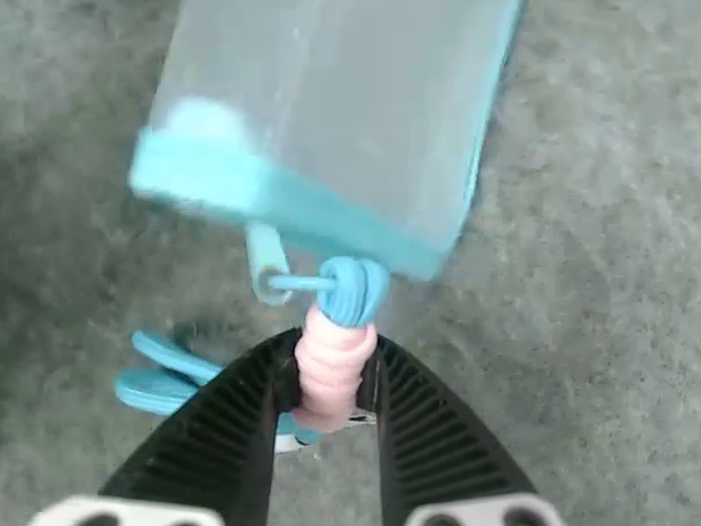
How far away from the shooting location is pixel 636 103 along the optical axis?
214 millimetres

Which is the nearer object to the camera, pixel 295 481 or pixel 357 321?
pixel 357 321

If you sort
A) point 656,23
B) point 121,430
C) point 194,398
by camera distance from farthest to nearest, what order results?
point 656,23, point 121,430, point 194,398

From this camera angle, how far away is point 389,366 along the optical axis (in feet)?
0.39

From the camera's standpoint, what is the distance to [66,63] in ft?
0.61

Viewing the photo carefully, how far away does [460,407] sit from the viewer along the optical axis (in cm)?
10.0

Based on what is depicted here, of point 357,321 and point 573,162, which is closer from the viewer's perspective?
point 357,321

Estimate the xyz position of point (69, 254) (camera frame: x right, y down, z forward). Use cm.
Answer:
(-9.8, -0.3, 18.3)

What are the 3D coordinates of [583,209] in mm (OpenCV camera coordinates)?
(95, -22, 208)

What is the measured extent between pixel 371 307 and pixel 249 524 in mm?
51

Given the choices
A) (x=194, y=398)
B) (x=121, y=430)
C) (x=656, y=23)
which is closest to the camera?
(x=194, y=398)

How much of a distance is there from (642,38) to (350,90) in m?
0.13

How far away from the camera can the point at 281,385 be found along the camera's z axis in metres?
0.12

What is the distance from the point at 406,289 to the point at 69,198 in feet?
0.41

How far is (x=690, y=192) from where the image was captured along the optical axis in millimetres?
214

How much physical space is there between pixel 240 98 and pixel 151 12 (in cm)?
4.9

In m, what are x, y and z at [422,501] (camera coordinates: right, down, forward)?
(0.011, 0.037, 0.080)

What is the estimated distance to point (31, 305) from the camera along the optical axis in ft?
0.59

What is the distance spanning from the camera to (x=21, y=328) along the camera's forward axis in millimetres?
180

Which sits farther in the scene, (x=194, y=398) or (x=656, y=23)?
(x=656, y=23)

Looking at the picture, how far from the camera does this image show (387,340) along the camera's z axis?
0.12 m

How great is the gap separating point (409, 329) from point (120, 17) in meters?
0.16

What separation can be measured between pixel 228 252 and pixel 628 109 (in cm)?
17.3
